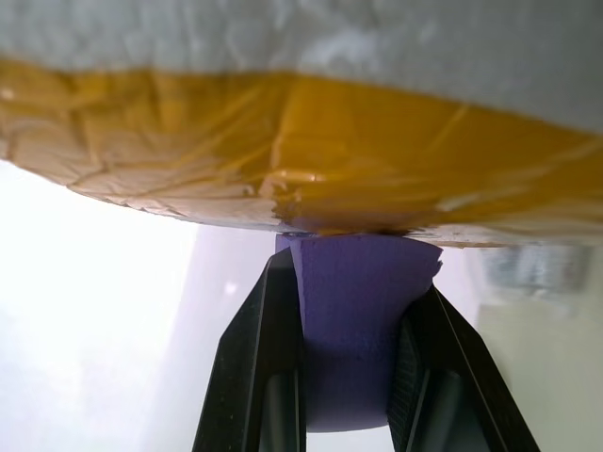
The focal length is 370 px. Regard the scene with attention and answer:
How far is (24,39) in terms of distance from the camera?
38mm

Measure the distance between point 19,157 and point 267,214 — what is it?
4.0cm

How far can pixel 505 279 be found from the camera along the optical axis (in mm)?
401

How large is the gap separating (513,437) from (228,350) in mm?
47

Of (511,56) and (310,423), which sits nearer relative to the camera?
(511,56)

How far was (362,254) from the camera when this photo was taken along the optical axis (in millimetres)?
66

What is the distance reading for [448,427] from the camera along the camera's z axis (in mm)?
64

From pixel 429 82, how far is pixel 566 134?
18 millimetres

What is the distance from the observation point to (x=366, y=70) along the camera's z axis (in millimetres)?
40

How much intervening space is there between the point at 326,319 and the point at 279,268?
0.62 inches

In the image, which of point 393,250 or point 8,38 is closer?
point 8,38

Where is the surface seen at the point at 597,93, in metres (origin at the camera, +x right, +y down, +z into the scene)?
(0.032, -0.015, 0.040)

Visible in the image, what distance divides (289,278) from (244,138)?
0.035 m

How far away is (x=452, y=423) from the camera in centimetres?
6.3

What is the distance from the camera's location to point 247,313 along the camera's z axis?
69mm

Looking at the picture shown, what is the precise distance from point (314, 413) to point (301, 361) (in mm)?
17

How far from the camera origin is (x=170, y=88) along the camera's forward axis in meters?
0.041

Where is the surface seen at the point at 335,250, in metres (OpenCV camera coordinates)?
(0.006, 0.004, 0.065)

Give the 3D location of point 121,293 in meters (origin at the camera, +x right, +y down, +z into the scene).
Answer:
(-0.232, 0.084, 0.473)

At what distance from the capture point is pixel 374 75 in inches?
1.59
